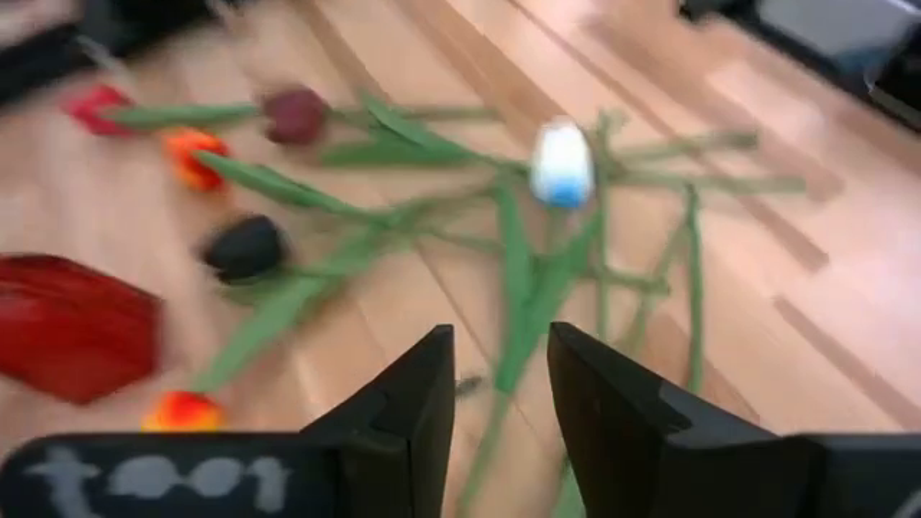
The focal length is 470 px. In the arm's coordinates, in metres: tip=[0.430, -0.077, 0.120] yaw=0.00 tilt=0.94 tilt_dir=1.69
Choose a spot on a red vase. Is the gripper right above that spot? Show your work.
Red vase: at (78, 318)
Spot straight below the gripper: (530, 451)
Error right in the picture ≈ -0.205 m
Error up in the picture ≈ 0.052 m
Picture right, in the arm's axes = (cos(yaw), sin(yaw)) = (cos(0.00), sin(0.00)) = (1.000, 0.000)
Picture up, in the arm's axes = (-sin(yaw), cos(yaw)) = (0.000, 1.000)
Move = error right × picture right + error up × picture up = -0.205 × (1.000, 0.000) + 0.052 × (0.000, 1.000) = (-0.205, 0.052) m
Goal = tip + move = (0.430, -0.077) + (-0.205, 0.052) = (0.225, -0.025) m
Distance to move = √((-0.205)² + 0.052²) = 0.211 m
Lined up (within 0.02 m)? 0.211 ≥ 0.02, so no
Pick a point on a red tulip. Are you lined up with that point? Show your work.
Red tulip: at (104, 98)
Spot straight below the gripper: (530, 451)
Error right in the picture ≈ -0.290 m
Error up in the picture ≈ 0.241 m
Picture right, in the arm's axes = (cos(yaw), sin(yaw)) = (cos(0.00), sin(0.00)) = (1.000, 0.000)
Picture up, in the arm's axes = (-sin(yaw), cos(yaw)) = (0.000, 1.000)
Move = error right × picture right + error up × picture up = -0.290 × (1.000, 0.000) + 0.241 × (0.000, 1.000) = (-0.290, 0.241) m
Goal = tip + move = (0.430, -0.077) + (-0.290, 0.241) = (0.140, 0.164) m
Distance to move = √((-0.290)² + 0.241²) = 0.377 m
Lined up (within 0.02 m)? 0.377 ≥ 0.02, so no
